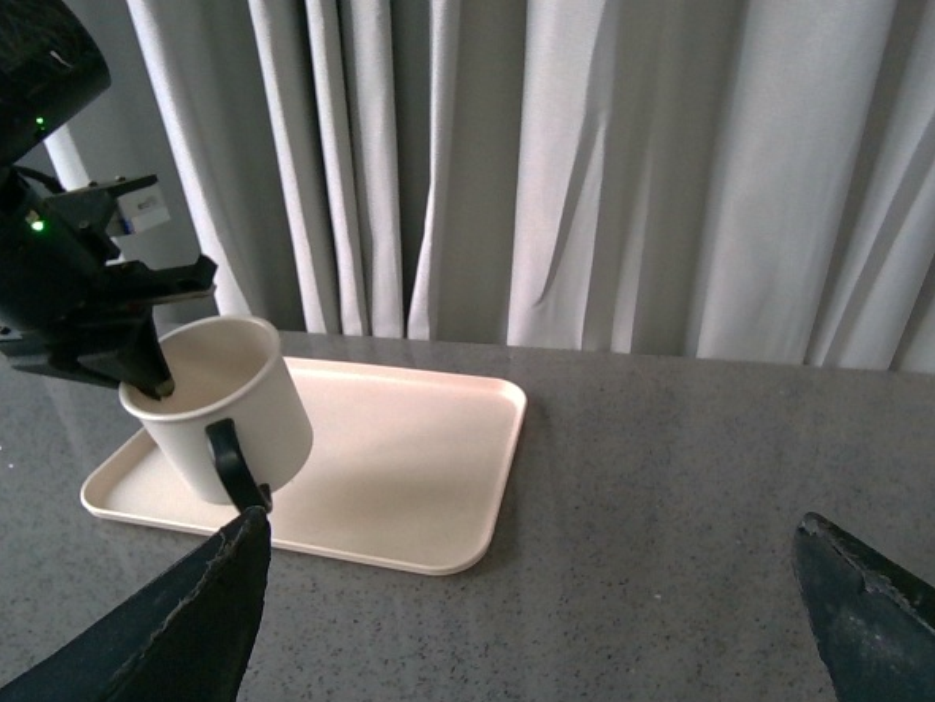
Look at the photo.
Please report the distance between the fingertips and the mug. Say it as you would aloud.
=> two hundred seventy-six millimetres
